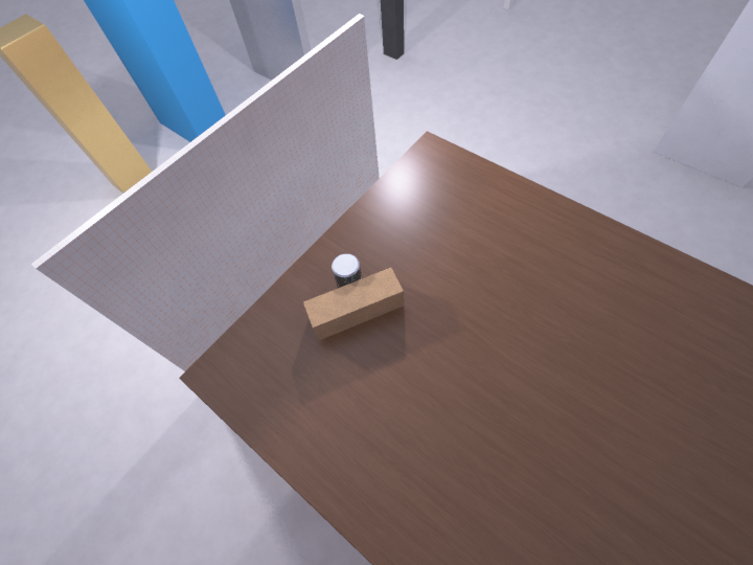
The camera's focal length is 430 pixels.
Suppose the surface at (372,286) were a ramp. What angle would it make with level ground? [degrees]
About 0°
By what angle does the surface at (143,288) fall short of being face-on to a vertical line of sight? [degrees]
About 90°
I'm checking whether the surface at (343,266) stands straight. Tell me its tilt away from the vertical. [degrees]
About 90°
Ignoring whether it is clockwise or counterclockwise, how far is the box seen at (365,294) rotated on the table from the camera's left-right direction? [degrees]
About 23°
